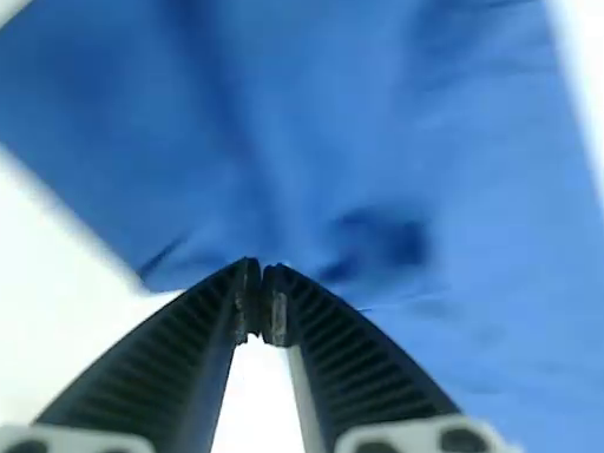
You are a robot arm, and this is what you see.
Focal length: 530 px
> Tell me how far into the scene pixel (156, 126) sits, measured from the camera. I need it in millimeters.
approximately 187 mm
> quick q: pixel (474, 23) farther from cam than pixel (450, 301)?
no
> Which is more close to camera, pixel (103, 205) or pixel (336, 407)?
pixel (336, 407)
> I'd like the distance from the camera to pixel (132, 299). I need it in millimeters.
approximately 217 mm
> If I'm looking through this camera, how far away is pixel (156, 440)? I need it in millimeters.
approximately 80 mm
